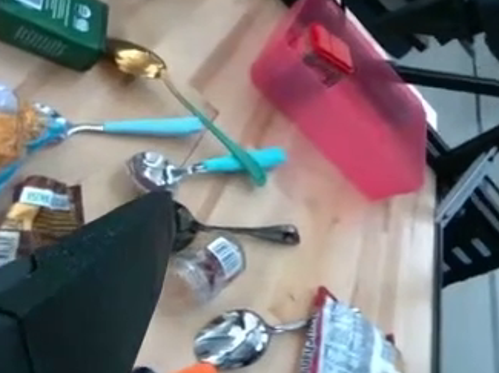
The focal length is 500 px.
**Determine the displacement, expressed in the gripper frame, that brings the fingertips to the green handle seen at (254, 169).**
Left by 0.059 metres; down by 0.148 metres; forward by 0.333 metres

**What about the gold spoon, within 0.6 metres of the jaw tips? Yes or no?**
Yes

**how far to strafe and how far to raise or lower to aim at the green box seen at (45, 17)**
Left by 0.198 metres; up by 0.005 metres

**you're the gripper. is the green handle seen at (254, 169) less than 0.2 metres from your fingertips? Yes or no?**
No

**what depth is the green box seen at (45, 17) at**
0.357 metres

